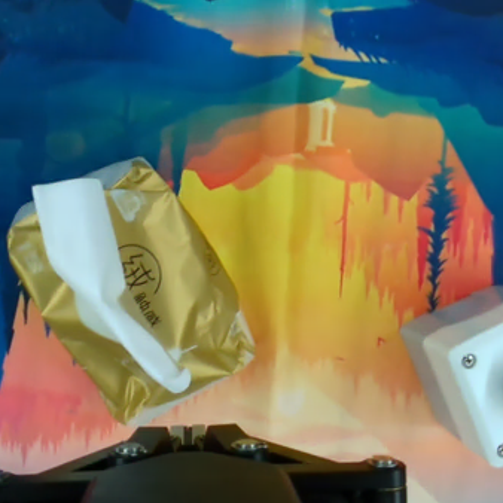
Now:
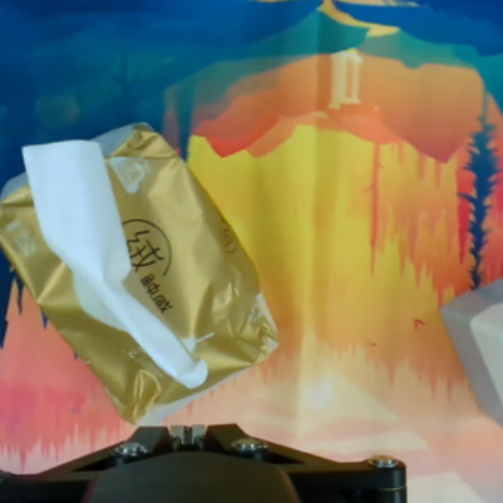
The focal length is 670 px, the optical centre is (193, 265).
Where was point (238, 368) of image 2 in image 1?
[218, 376]
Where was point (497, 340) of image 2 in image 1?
[444, 357]
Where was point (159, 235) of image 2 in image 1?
[151, 259]
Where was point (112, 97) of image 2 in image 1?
[114, 134]
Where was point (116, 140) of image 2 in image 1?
[117, 174]
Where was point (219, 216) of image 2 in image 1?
[205, 242]
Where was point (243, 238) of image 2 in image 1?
[225, 262]
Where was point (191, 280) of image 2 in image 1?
[178, 298]
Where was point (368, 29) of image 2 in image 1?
[343, 81]
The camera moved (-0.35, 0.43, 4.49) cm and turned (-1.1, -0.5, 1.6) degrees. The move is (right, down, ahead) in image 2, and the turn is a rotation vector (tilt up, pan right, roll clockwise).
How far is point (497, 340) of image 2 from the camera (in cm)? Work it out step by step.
In image 1: (444, 357)
Lens distortion: small
Corrected for the turn = (444, 357) rotated by (1.1, 0.5, -1.6) degrees = (452, 337)
Shift in x = 452 - 497 = -45 px
Pixels from centre = 452 - 193 = 259 px
Depth = (focal length * move right - pixels from centre * move ahead) / shift = (670 * (-0.35) - 259 * 4.49) / (-45) = (-234.5 - 1162.91) / (-45) = -1397.41 / (-45) = 31.1 cm
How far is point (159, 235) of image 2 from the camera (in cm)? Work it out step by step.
In image 1: (151, 259)
Lens distortion: small
Corrected for the turn = (151, 259) rotated by (1.1, 0.5, -1.6) degrees = (157, 247)
Shift in y = 247 - 235 = 12 px
Pixels from centre = 247 - 265 = -18 px
Depth = (focal length * move down - pixels from centre * move ahead) / shift = (670 * 0.43 - (-18) * 4.49) / 12 = (288.1 - (-80.82)) / 12 = 368.92 / 12 = 30.7 cm
